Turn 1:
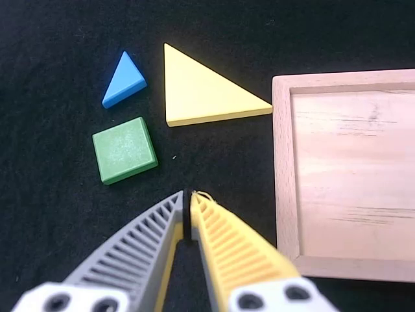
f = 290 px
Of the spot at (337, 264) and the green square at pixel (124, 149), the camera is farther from the green square at pixel (124, 149).
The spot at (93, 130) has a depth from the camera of 8.0 in.
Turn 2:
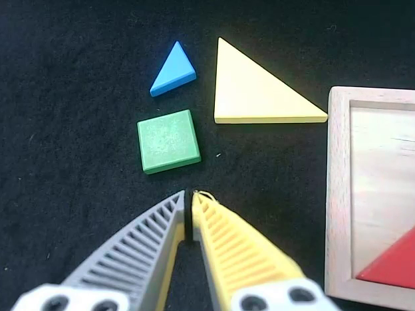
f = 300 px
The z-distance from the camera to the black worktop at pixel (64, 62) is 9.1 in.
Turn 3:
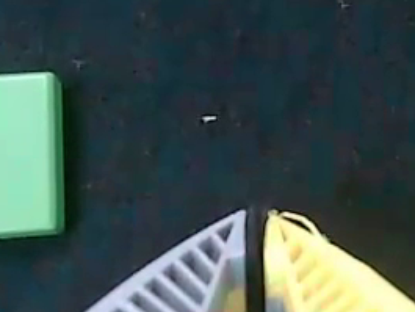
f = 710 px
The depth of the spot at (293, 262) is 4.8 in.
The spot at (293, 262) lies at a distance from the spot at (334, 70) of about 2.4 in.
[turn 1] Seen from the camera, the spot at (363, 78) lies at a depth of 7.3 in.
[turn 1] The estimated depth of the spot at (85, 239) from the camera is 6.8 in.
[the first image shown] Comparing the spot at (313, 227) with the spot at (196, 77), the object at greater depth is the spot at (196, 77).
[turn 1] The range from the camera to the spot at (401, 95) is 7.1 in.
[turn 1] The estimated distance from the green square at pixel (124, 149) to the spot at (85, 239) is 2.2 in.
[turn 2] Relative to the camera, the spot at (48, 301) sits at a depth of 2.8 in.
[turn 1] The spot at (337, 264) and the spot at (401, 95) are 4.3 in apart.
